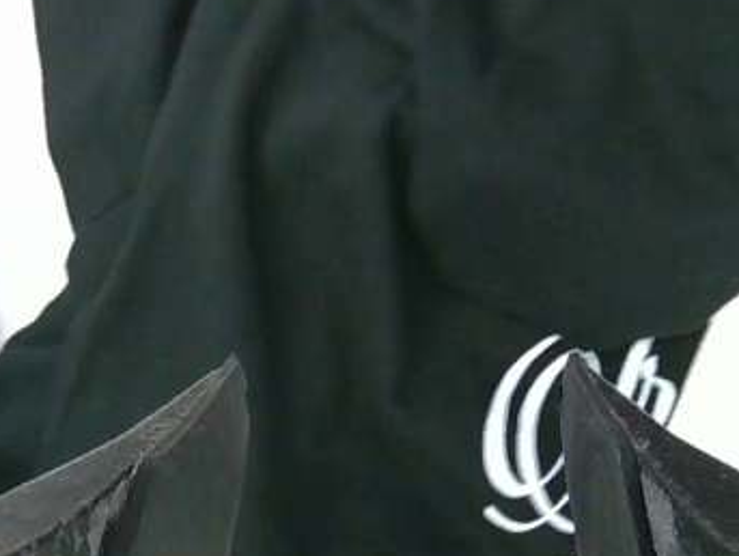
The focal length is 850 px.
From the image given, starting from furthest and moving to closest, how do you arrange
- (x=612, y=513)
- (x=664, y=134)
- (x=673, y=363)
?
(x=673, y=363), (x=664, y=134), (x=612, y=513)

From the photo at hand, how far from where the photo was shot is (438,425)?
0.226 meters

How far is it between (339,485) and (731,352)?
0.112 m

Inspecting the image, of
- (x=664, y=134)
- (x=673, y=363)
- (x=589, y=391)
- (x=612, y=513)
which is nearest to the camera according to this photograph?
(x=612, y=513)

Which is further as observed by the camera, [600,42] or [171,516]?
[600,42]

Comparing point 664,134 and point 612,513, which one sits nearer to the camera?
point 612,513

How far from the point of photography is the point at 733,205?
0.601 ft

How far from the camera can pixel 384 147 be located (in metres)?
0.206

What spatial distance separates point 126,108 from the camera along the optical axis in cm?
28.1

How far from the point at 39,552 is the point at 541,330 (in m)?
0.164

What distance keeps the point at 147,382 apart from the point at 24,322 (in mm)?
94

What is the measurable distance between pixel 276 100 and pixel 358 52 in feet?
0.085

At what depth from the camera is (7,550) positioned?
0.253ft

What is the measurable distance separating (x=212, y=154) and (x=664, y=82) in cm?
11.6

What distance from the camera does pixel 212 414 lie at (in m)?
0.128

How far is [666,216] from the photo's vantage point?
18.5 cm

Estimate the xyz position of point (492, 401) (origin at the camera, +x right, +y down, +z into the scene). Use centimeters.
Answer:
(3.3, 3.3, 22.5)

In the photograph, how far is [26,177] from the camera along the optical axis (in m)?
0.310

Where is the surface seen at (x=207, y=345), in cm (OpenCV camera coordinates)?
(-4.2, 1.8, 22.8)

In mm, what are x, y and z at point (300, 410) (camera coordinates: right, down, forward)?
(-18, 35, 225)

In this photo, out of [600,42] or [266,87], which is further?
[266,87]

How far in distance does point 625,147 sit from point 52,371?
0.614 feet

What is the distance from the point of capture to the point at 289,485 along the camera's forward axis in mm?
227
